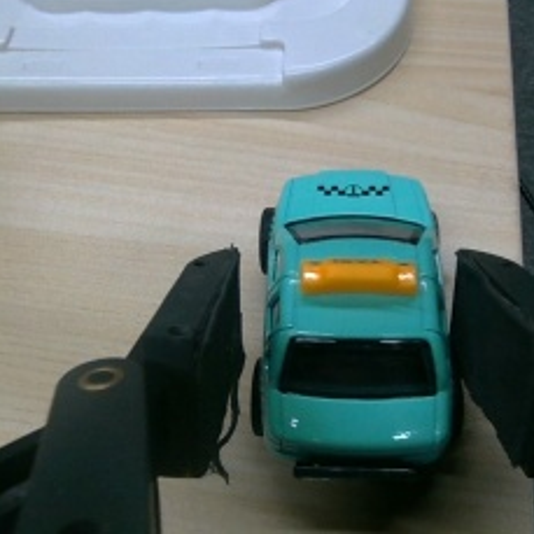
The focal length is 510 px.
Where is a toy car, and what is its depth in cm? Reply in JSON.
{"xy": [355, 313], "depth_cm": 8.5}
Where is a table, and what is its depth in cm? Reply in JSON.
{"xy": [22, 229], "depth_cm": 13.6}
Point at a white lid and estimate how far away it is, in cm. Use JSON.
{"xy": [150, 45], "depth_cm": 15.4}
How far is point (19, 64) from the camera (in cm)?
14.9
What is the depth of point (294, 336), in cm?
8.3
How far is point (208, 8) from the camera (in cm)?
16.2
